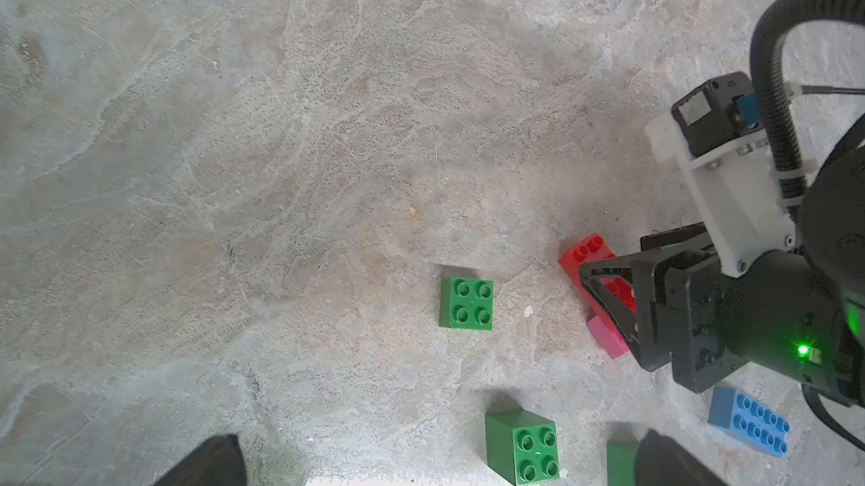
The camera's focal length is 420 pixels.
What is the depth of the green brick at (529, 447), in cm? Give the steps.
Physical span ~ 4.5 cm
Opposite edges: (487, 450), (556, 446)
Span in pixels = sqrt((556 - 487)**2 + (450 - 446)**2) = 69 px
Distance from the camera = focal length * physical span / span in pixels = 420 * 4.5 / 69 = 27.4 cm
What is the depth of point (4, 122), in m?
0.229
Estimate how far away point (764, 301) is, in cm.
20.7
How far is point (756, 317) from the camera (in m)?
0.208
